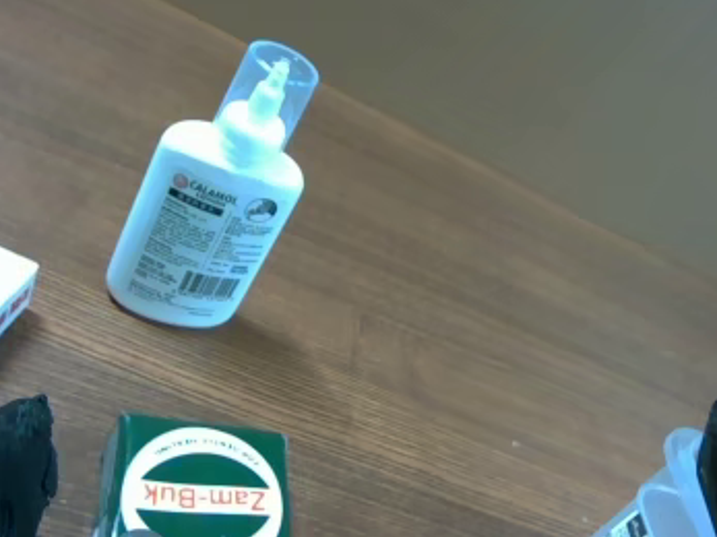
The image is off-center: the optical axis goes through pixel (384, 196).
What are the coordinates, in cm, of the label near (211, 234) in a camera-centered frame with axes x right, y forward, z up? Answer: [-7.3, 28.4, -1.7]
